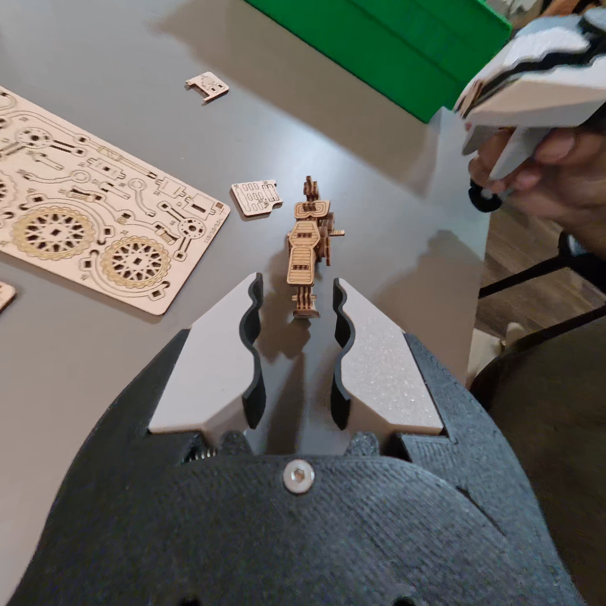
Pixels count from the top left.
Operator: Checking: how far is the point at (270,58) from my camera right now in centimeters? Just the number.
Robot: 26.2
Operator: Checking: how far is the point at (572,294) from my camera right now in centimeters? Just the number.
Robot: 174.2
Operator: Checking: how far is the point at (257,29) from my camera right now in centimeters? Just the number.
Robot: 27.1
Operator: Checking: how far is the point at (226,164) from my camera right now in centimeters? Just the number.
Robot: 19.6
